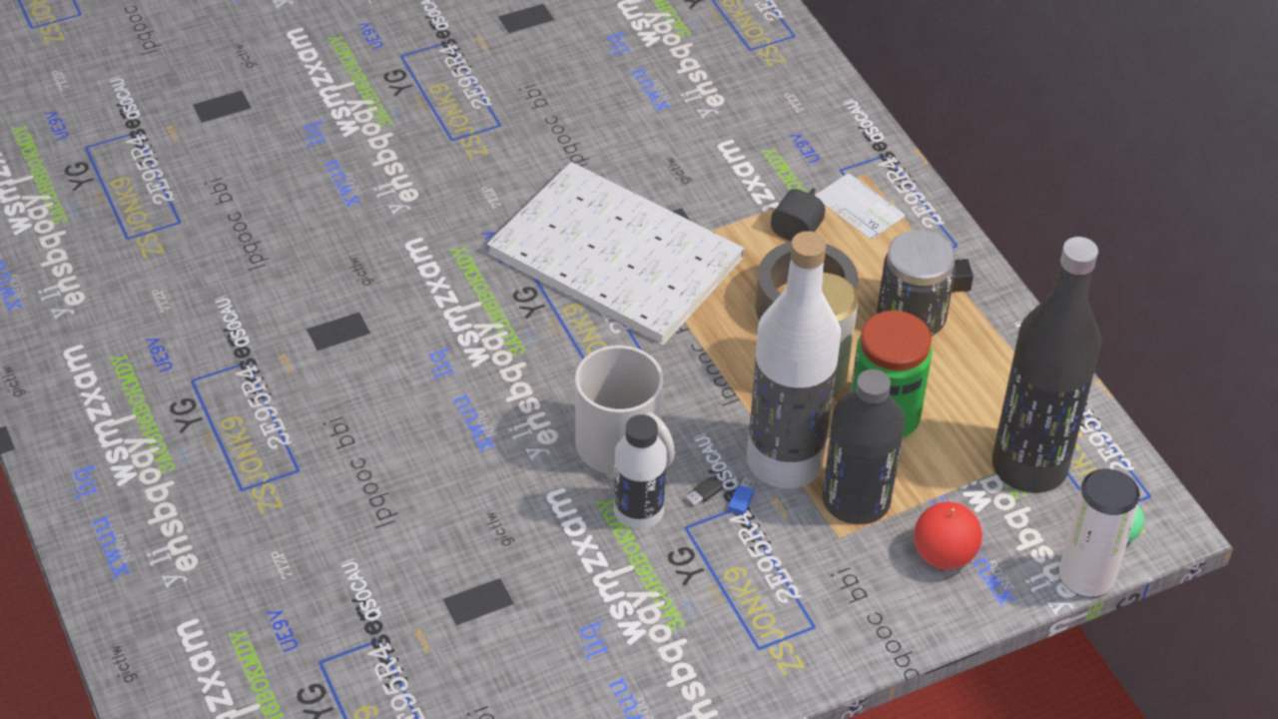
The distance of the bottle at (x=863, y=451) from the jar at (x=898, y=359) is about 0.11 m.
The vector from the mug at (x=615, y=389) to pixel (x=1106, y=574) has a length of 0.50 m.
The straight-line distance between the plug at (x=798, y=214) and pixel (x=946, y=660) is 0.54 m.
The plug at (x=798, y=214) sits 2.44 m from the camera.
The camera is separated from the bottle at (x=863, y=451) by 2.14 m.
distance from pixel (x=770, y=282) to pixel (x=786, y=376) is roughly 0.25 m
